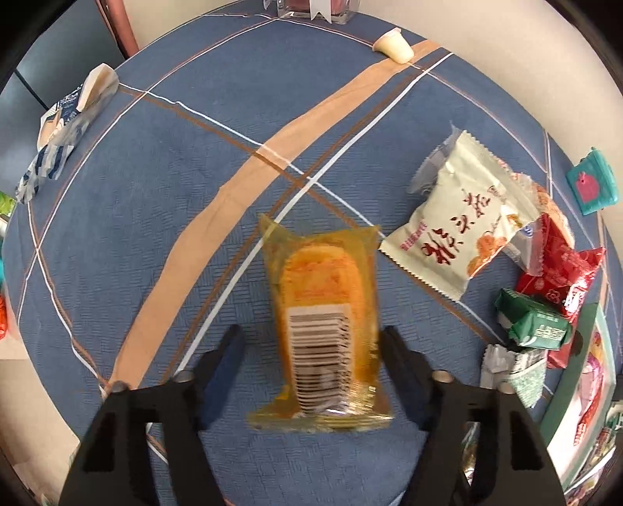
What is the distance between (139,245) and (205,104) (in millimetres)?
130

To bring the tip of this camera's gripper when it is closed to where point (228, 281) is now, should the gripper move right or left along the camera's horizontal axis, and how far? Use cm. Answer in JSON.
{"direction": "left", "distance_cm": 4.6}

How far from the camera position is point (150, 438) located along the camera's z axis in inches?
4.16

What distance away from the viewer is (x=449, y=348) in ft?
0.420

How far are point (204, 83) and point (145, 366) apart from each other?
0.807 ft

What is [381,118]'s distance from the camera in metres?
0.158

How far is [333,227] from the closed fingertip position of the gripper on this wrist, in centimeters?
6.0

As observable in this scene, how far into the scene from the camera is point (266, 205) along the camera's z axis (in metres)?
0.139

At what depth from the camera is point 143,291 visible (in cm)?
12.5

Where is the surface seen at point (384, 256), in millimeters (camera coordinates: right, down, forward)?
(44, -7, 137)

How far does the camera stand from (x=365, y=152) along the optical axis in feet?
0.493

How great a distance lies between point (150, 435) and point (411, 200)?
24.2 centimetres

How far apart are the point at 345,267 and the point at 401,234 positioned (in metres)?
0.057

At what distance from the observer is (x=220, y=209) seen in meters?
0.137

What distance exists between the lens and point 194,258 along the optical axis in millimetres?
131

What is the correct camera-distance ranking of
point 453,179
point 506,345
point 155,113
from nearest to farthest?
point 453,179 < point 506,345 < point 155,113

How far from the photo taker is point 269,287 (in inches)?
5.14

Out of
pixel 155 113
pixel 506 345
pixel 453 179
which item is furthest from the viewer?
pixel 155 113

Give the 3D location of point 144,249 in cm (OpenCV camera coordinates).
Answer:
(-10.9, -1.2, 13.0)

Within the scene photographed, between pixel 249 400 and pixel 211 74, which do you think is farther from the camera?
pixel 211 74

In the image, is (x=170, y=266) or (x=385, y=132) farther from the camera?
(x=385, y=132)

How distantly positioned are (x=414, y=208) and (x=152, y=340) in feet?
0.614

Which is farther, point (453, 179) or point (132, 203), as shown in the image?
point (132, 203)

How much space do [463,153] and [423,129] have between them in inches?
3.27

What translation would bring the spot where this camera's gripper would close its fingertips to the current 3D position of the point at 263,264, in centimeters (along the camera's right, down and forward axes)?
(-2.6, -3.7, 0.2)

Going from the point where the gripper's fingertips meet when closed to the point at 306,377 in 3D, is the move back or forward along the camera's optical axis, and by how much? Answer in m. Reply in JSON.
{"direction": "back", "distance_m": 0.042}

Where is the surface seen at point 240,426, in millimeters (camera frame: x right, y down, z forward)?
(-41, 93, 114)
